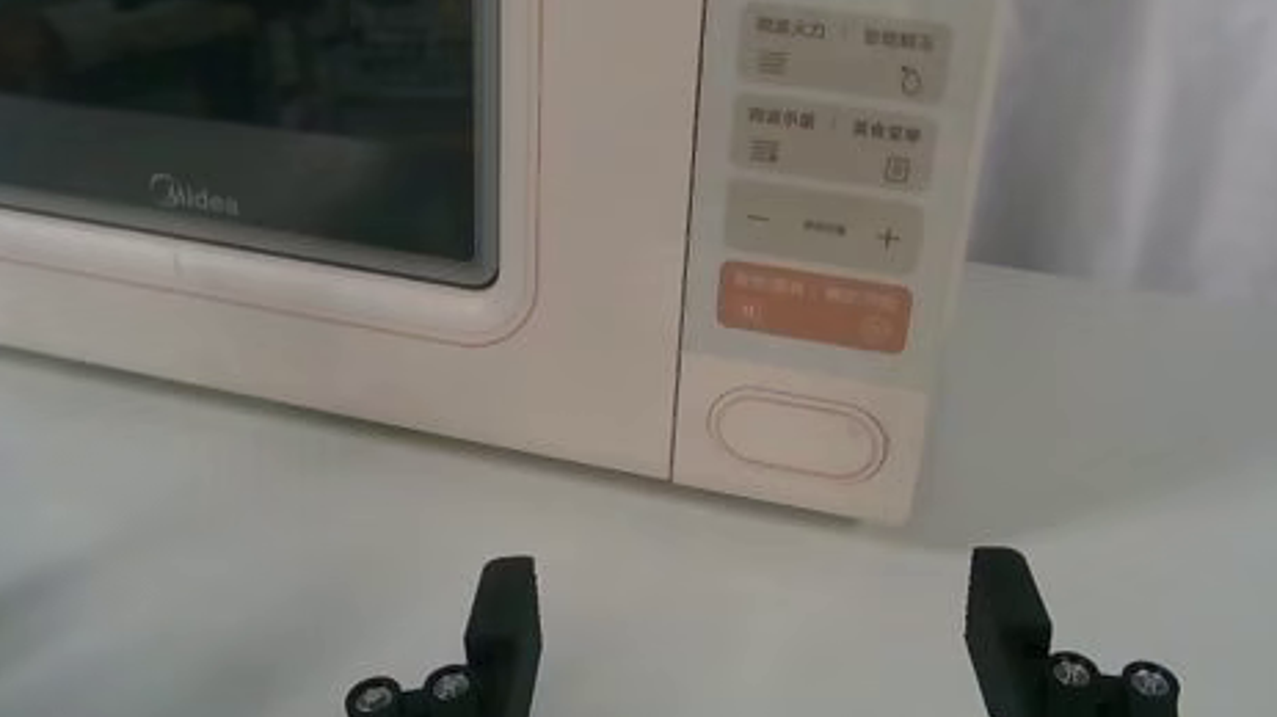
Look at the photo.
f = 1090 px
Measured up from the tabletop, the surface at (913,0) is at 19cm.
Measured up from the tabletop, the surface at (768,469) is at 3cm.
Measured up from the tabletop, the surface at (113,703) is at 0cm.
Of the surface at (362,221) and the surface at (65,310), the surface at (362,221) is higher.
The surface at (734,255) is 10cm above the tabletop.
